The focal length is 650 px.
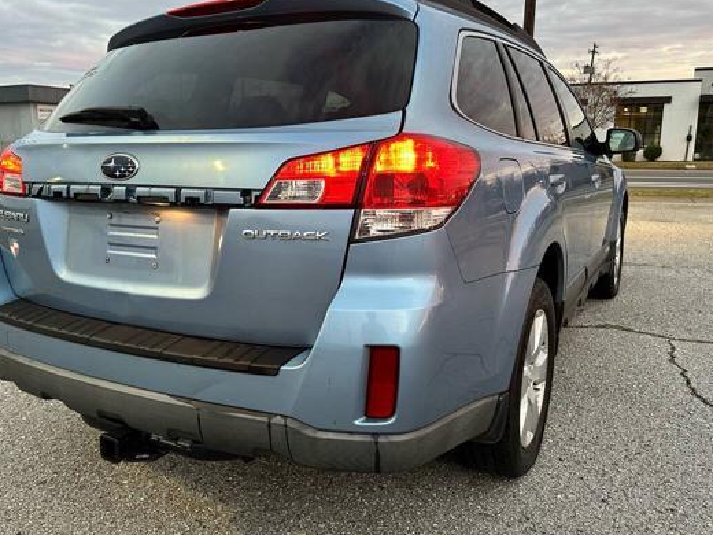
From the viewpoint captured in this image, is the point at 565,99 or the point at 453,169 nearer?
the point at 453,169

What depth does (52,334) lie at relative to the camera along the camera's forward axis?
2.16m

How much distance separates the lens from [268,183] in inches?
74.0

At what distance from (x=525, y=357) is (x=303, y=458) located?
108 centimetres

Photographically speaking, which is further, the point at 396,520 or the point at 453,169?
the point at 396,520

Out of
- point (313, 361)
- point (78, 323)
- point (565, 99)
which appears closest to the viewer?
point (313, 361)

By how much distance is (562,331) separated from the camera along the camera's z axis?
15.8ft

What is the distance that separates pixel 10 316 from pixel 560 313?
2.54 m

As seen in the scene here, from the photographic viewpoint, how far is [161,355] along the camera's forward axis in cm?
195

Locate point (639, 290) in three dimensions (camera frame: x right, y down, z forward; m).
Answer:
(2.59, 0.21, 6.13)

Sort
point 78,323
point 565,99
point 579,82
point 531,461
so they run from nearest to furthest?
point 78,323 < point 531,461 < point 565,99 < point 579,82

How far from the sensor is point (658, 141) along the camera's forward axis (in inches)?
1741

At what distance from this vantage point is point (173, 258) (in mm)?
2025

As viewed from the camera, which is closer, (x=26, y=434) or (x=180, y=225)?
(x=180, y=225)

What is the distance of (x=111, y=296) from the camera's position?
2143 millimetres

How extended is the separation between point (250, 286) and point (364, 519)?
3.54 feet

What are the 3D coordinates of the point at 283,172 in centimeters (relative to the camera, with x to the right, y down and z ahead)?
(-21, -27, 188)

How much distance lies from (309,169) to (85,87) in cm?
131

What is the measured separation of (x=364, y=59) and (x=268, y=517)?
1.67m

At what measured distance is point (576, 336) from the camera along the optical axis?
15.4 feet

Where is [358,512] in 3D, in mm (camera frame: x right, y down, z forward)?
(7, 925, 2474)

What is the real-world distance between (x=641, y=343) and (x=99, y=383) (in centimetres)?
370

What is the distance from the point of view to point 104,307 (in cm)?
217
